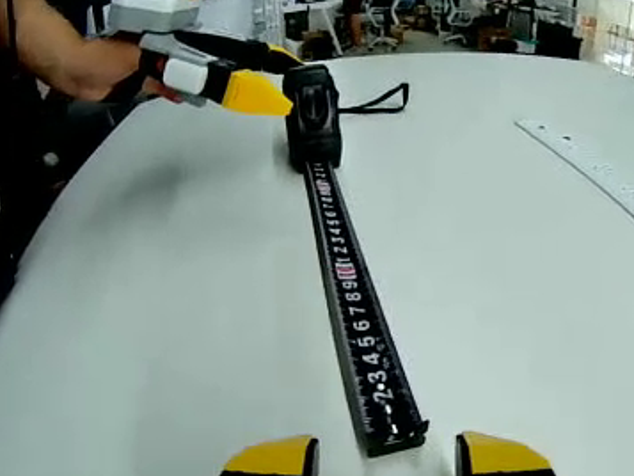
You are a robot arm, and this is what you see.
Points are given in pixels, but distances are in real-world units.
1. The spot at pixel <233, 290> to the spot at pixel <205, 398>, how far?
They're about 7.2 cm apart.
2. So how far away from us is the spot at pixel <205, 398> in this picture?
That's 16.4 cm.
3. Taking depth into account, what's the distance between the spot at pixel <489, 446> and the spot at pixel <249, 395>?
roughly 11.3 cm
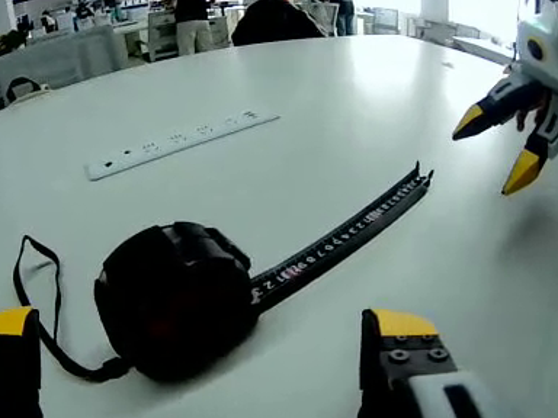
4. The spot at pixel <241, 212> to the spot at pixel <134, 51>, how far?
They're about 383.8 cm apart.
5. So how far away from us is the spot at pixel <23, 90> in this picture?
That's 60.0 cm.
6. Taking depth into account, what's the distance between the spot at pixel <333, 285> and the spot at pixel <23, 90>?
roughly 93.0 cm
